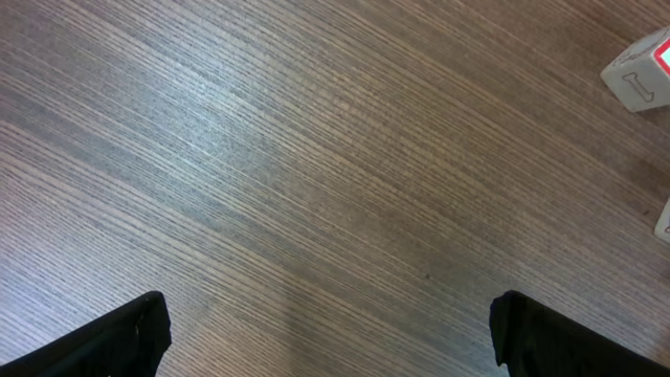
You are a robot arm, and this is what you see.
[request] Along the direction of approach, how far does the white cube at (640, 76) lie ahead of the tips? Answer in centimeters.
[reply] 11.2 cm.
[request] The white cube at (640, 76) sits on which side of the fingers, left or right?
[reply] Right.
